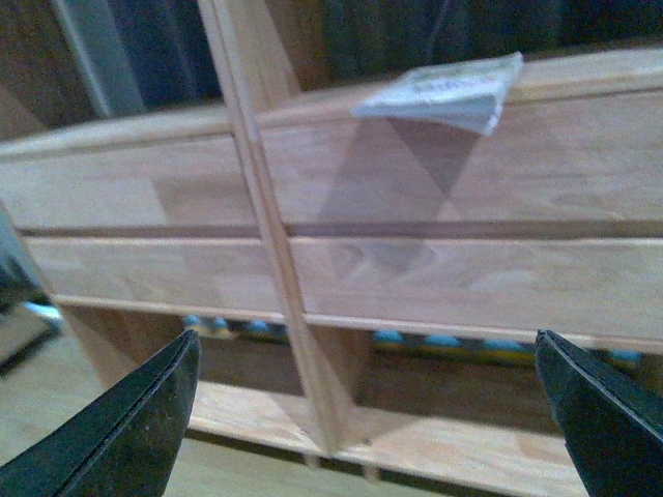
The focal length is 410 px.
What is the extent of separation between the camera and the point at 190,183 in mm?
596

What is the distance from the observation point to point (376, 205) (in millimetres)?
511

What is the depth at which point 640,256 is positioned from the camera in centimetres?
43.5

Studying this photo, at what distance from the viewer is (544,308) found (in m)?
0.50

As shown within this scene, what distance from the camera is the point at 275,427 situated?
0.90 m

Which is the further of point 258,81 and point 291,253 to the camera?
point 291,253

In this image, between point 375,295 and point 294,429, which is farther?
point 294,429

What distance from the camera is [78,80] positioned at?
35.35 inches

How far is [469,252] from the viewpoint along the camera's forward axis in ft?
1.64

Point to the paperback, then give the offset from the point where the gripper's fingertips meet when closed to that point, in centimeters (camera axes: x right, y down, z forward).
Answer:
(441,92), offset (9.7, -17.4, 28.7)

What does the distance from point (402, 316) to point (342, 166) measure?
23.1 cm

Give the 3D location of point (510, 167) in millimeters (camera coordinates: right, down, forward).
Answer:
(189, -90, 432)

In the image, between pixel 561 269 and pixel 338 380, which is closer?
pixel 561 269

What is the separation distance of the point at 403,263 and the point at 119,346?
30.42 inches

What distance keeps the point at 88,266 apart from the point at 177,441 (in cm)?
81.1

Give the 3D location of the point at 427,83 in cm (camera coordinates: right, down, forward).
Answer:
(10.6, -18.7, 45.2)

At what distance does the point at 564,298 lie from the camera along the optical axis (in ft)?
1.60

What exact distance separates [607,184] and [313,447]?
2.326 feet
